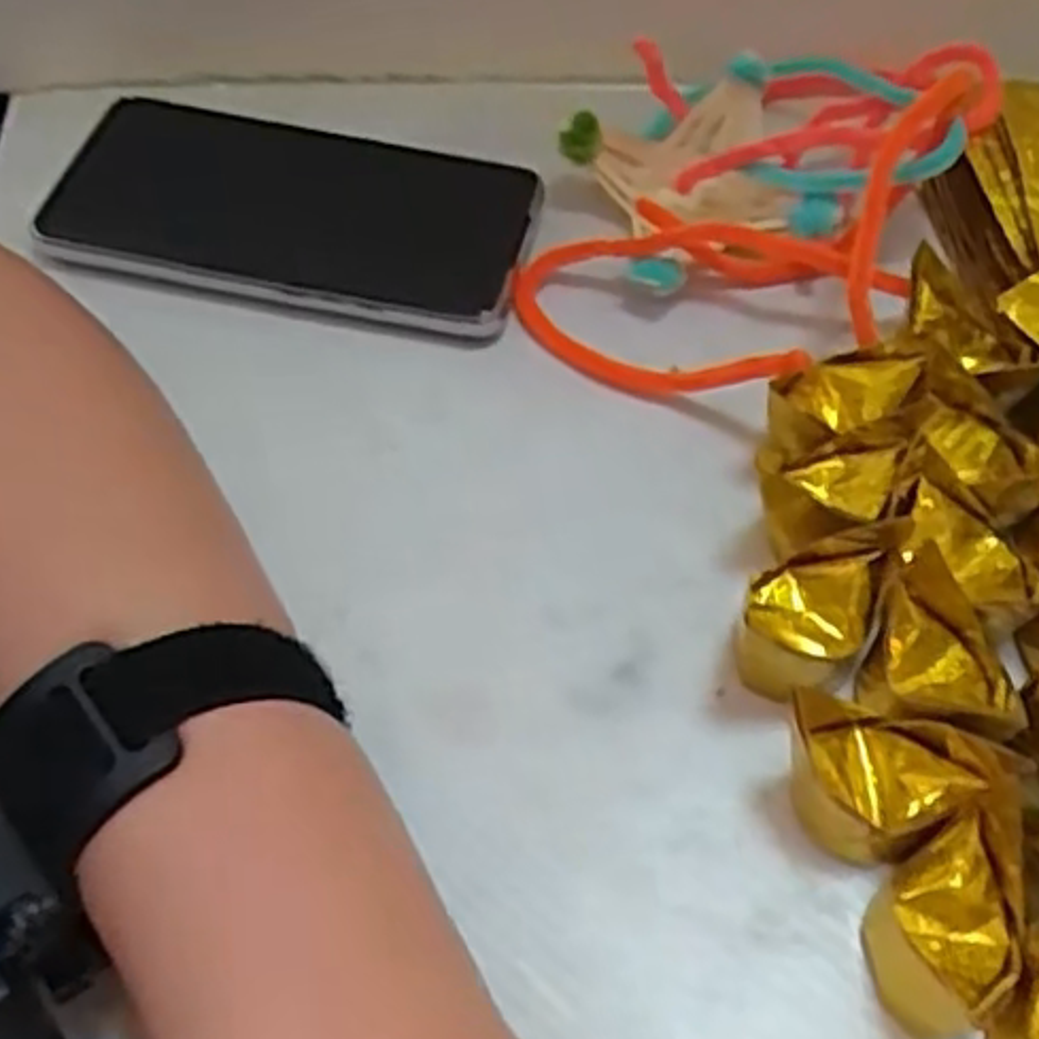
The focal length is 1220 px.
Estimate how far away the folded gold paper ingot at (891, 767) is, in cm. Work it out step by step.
Opposite edges: (792, 736), (1018, 791)
Physical span across the view ≈ 6.0 cm
Span in the image = √((1018 − 792)² + (791 − 736)²) = 233 px
Distance from the camera = focal length × physical span ÷ span in the image = 1220 × 6.0 ÷ 233 = 31.4 cm
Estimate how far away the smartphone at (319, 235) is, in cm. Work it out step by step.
Opposite edges: (62, 172), (521, 260)
Physical span across the view ≈ 16.8 cm
Span in the image = √((521 − 62)² + (260 − 172)²) = 467 px
Distance from the camera = focal length × physical span ÷ span in the image = 1220 × 16.8 ÷ 467 = 43.9 cm
